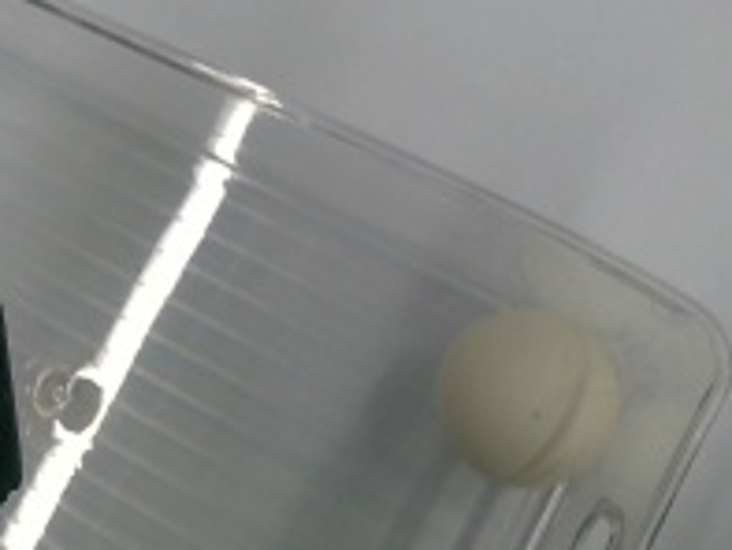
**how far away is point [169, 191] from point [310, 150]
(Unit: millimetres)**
42 millimetres.

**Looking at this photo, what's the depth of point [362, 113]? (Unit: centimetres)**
22.6 centimetres.

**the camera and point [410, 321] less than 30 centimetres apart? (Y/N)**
Y.

